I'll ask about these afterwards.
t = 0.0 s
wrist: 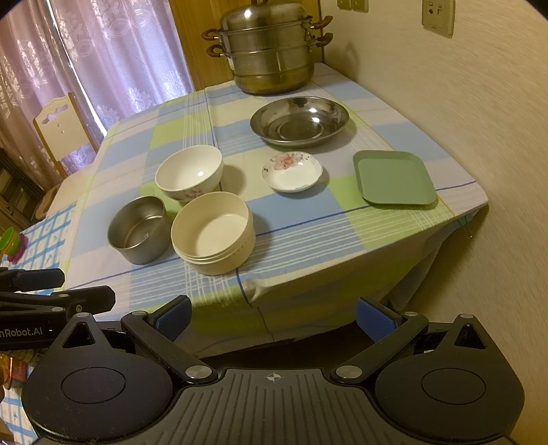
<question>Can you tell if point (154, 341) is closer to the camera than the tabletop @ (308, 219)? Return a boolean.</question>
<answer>true</answer>
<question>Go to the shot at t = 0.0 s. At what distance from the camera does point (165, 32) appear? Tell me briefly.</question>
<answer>The distance from the camera to point (165, 32) is 44.3 inches.</answer>
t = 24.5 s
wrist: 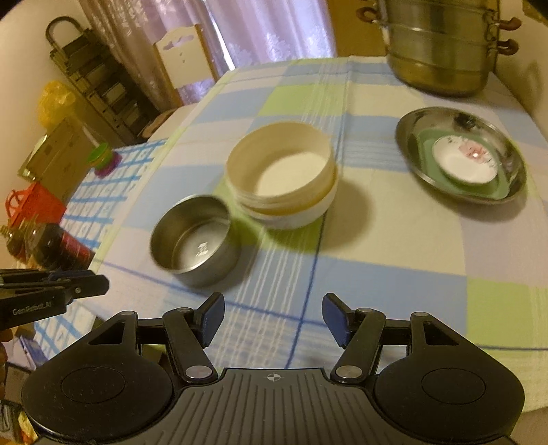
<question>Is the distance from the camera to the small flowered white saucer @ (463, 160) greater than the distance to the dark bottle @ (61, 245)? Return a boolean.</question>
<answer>false</answer>
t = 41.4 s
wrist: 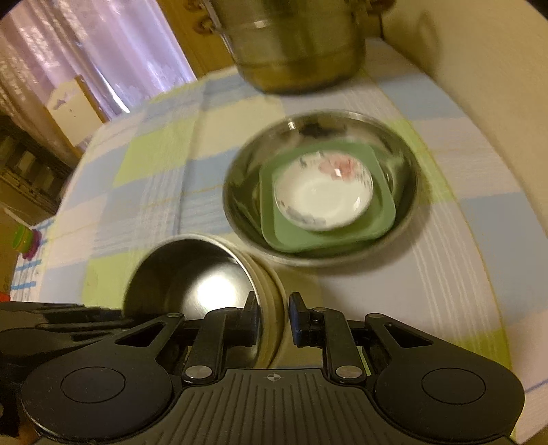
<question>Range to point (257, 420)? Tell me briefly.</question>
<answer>The z-distance from the camera to point (257, 420) is 1.6 inches.</answer>
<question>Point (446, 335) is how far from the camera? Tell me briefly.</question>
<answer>Looking through the camera, point (446, 335) is about 7.0 inches away.</answer>
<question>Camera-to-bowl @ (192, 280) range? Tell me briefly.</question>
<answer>The bowl @ (192, 280) lies at roughly 6.8 inches from the camera.</answer>
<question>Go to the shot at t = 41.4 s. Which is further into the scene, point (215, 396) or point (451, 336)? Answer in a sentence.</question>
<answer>Given point (215, 396) and point (451, 336), the farther one from the lens is point (451, 336).</answer>
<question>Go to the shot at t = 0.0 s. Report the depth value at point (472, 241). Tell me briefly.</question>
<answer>The depth of point (472, 241) is 17.3 inches.</answer>
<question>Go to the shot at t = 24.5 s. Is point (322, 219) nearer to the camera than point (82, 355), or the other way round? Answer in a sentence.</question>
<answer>From the camera's viewpoint, the closer of point (82, 355) and point (322, 219) is point (82, 355).</answer>
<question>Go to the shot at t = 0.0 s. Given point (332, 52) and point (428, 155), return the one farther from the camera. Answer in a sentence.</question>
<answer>Of point (332, 52) and point (428, 155), the camera is farther from point (332, 52).</answer>
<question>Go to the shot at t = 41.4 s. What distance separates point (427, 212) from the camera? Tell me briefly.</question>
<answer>Looking through the camera, point (427, 212) is about 9.4 inches away.</answer>
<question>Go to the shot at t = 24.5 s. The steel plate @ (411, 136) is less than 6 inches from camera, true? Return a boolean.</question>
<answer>false</answer>
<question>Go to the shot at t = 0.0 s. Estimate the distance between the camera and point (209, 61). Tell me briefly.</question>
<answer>The photo places point (209, 61) at a depth of 28.8 inches.</answer>
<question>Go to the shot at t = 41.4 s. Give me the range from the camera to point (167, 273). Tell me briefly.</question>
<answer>The scene depth at point (167, 273) is 6.7 inches.</answer>
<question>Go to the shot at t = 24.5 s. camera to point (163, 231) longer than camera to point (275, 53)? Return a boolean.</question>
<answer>false</answer>
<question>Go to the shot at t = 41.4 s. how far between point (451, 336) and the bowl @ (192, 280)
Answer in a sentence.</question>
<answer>A straight line from point (451, 336) to the bowl @ (192, 280) would be 8.8 inches long.</answer>
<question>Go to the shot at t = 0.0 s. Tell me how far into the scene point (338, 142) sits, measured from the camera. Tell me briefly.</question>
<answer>Point (338, 142) lies at roughly 19.3 inches from the camera.</answer>
